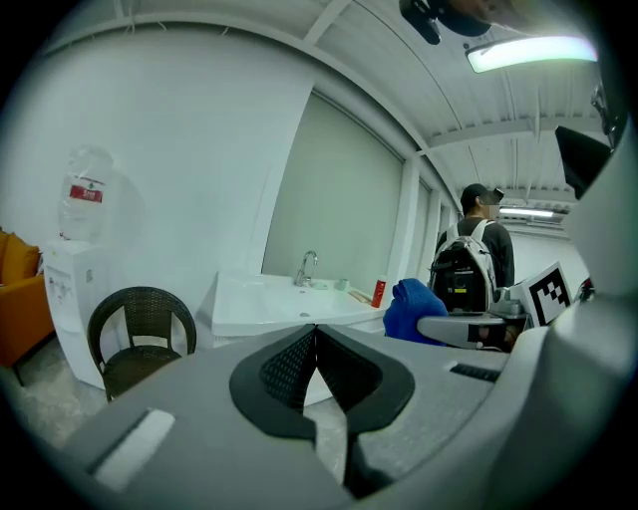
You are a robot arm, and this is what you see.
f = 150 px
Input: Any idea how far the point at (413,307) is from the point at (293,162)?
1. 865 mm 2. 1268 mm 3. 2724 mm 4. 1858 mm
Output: 2. 1268 mm
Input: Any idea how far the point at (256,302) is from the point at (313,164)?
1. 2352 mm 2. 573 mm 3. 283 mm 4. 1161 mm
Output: 4. 1161 mm
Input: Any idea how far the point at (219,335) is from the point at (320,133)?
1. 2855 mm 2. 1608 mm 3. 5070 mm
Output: 2. 1608 mm
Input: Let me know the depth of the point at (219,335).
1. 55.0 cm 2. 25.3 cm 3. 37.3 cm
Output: 3. 37.3 cm
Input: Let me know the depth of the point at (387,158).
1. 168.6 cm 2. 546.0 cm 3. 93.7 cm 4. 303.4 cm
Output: 1. 168.6 cm
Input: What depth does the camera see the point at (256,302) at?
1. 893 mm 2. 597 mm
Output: 2. 597 mm
